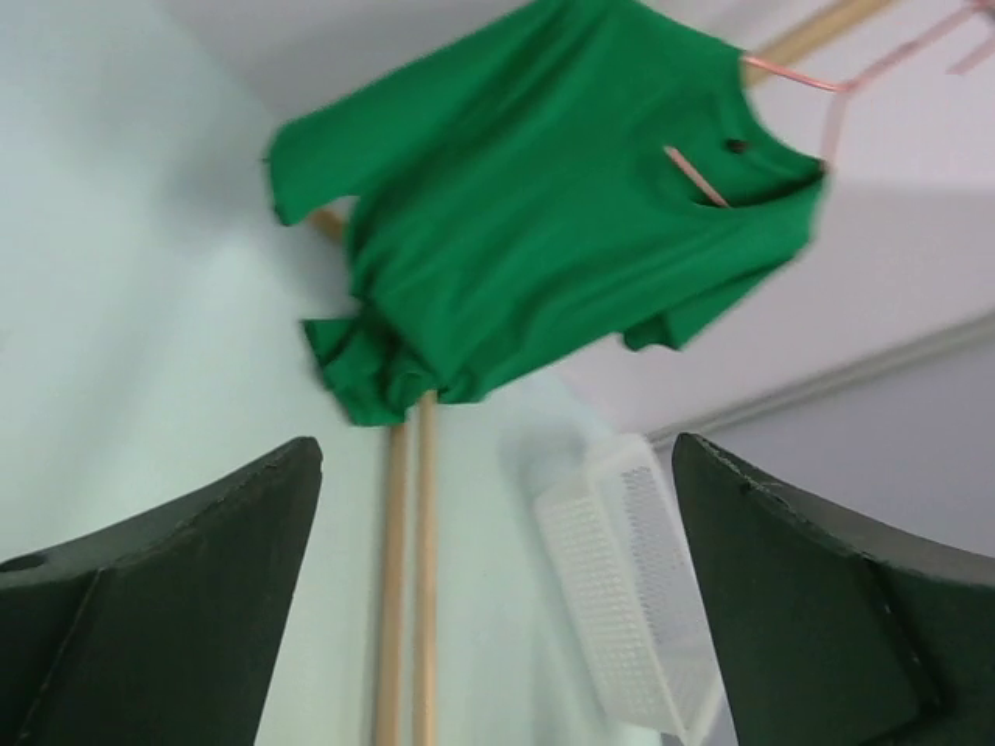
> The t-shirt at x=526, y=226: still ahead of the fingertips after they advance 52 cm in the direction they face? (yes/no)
No.
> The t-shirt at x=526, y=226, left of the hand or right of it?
right
